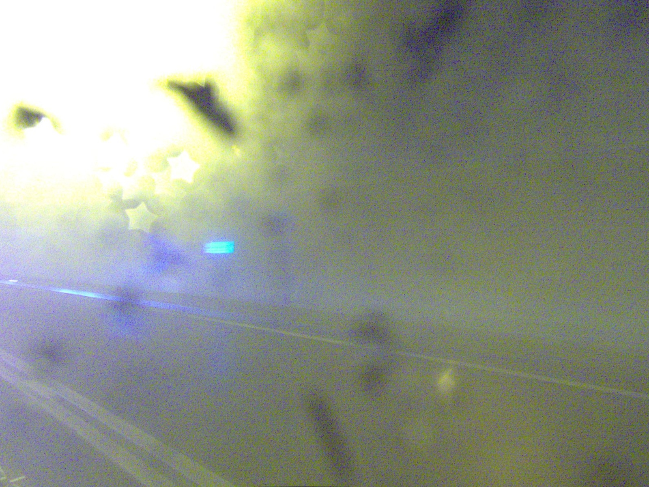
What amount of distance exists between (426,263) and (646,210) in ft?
9.81

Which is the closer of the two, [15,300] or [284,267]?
[284,267]

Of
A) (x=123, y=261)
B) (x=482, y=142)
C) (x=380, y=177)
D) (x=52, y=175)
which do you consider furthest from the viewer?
(x=52, y=175)

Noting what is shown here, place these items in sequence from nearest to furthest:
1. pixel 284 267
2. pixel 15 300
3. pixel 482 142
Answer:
pixel 482 142
pixel 284 267
pixel 15 300

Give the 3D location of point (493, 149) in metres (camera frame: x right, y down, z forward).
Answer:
(2.60, -1.40, 6.36)

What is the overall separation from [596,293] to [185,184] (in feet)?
32.5

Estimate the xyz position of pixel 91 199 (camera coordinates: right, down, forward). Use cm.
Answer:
(-900, -165, 1522)

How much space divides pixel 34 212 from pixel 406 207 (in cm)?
1940

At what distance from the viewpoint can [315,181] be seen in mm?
8574

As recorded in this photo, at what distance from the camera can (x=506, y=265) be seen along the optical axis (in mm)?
6275

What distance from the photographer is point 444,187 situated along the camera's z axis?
272 inches

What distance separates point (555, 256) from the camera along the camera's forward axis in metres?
5.91

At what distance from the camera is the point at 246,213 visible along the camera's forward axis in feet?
32.9

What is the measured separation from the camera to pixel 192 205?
11.4 meters

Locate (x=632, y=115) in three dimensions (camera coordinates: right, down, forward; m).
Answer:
(3.90, -1.59, 5.32)

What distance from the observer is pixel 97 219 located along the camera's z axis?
15.4 metres

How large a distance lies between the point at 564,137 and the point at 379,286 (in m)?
3.65

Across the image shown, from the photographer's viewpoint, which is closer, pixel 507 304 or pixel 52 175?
pixel 507 304

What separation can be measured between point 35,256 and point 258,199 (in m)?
15.9

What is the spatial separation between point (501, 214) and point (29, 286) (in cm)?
1693

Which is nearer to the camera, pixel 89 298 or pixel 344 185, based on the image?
pixel 344 185

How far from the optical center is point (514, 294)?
20.1ft

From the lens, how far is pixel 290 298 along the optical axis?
8855 millimetres
